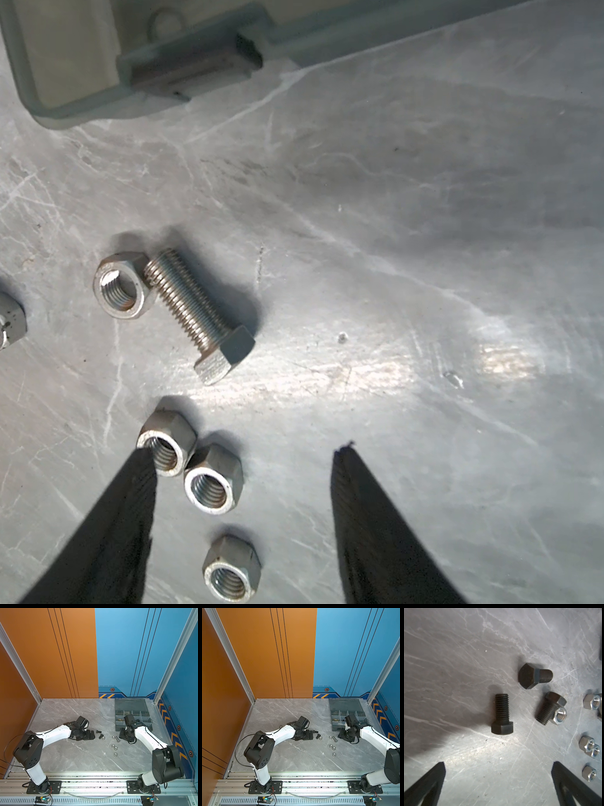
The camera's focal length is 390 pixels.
[request] How big is the sideways gap from the hand to the silver bolt at <198, 316>, and which way? Tell me briefly.
[reply] Around 1.9 cm left.
[request] How far forward along the gripper's pointing direction does the silver bolt at <198, 316> sit relative to the gripper's fingertips? Answer in a sentence.
[reply] It's 6.0 cm.
